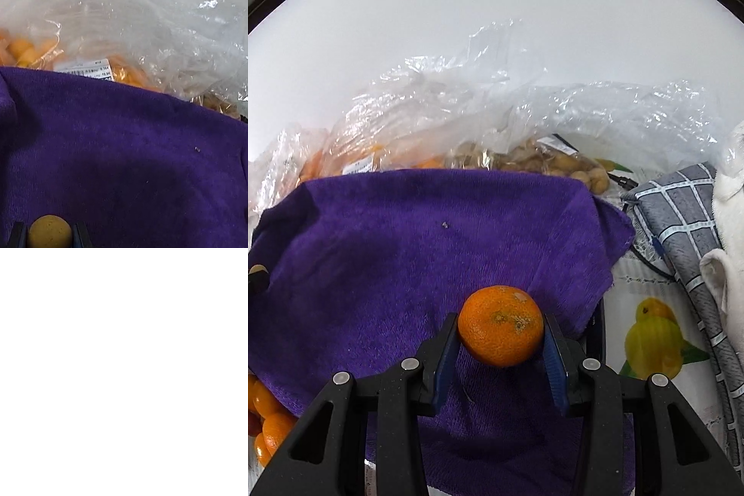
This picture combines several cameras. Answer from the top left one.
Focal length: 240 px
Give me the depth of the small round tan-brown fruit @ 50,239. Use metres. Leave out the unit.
0.094
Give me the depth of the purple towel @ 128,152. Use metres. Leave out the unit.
0.205
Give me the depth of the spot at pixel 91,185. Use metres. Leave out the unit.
0.164
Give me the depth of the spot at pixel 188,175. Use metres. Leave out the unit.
0.220
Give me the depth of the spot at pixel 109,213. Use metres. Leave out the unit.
0.153
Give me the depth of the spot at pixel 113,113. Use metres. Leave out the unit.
0.222
